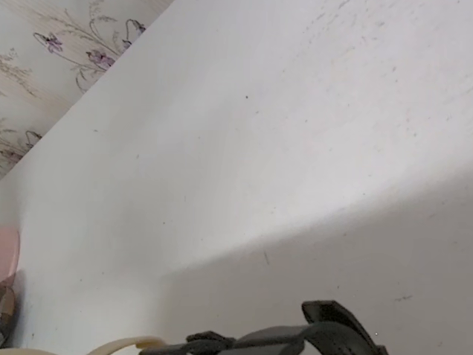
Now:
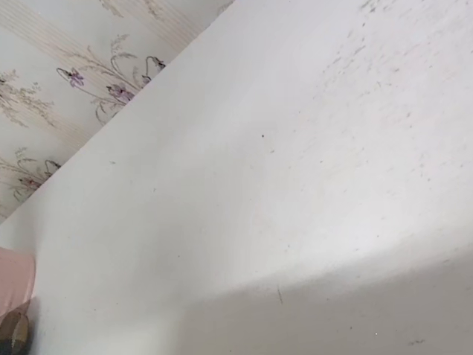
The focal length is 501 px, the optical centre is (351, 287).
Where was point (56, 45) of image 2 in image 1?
[32, 8]
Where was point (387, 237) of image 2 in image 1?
[373, 194]
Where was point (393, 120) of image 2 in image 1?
[378, 75]
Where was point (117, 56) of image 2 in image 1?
[95, 20]
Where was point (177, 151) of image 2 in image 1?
[160, 116]
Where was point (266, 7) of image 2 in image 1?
out of view
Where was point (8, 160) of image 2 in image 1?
out of view
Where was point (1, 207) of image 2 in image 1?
out of view
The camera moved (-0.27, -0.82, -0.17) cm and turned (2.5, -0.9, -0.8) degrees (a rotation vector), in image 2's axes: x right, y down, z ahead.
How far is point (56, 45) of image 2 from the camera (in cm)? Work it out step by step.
In image 1: (32, 8)
Lens distortion: small, but non-square pixels can throw off triangulation
Depth by eye ≈ 47.8 cm
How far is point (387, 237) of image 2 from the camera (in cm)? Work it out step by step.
In image 1: (373, 194)
Lens distortion: small, but non-square pixels can throw off triangulation
Depth by eye ≈ 24.4 cm
